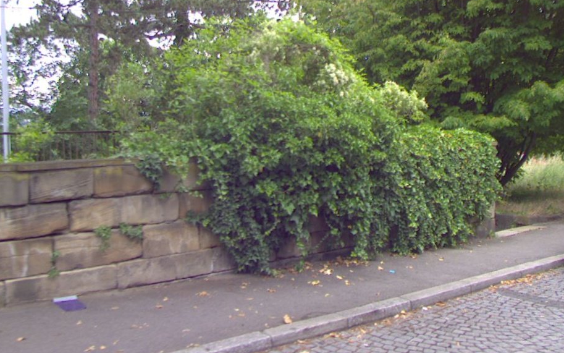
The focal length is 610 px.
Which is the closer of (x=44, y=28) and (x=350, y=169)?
(x=350, y=169)

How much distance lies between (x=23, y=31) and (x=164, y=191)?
21.1m

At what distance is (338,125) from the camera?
6917mm

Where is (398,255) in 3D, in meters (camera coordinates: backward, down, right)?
(-7.71, 0.93, 1.40)

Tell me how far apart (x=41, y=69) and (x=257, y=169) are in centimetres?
2358

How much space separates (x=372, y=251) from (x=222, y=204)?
249cm

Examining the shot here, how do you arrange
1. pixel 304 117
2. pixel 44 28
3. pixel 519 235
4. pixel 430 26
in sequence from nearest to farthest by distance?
pixel 304 117, pixel 519 235, pixel 430 26, pixel 44 28

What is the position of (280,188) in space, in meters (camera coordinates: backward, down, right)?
(-6.32, 0.12, -0.03)

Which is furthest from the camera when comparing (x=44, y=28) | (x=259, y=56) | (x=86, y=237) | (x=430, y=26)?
(x=44, y=28)

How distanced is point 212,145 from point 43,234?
72.4 inches

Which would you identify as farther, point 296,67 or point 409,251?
point 409,251

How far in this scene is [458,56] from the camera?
11.8m

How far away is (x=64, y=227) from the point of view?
16.6 ft

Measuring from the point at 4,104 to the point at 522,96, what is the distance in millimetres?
17461

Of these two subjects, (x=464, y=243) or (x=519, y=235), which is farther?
(x=519, y=235)

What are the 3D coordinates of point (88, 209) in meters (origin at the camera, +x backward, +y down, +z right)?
(-5.18, 0.27, -1.67)

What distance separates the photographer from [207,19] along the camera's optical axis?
7210mm

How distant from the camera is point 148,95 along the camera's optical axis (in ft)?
22.8

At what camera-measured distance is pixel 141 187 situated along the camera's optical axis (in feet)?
18.2

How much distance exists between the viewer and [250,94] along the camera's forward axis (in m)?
6.51

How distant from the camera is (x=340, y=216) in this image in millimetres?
7036

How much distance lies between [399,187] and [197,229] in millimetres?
2734

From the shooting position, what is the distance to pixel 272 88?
22.1 ft
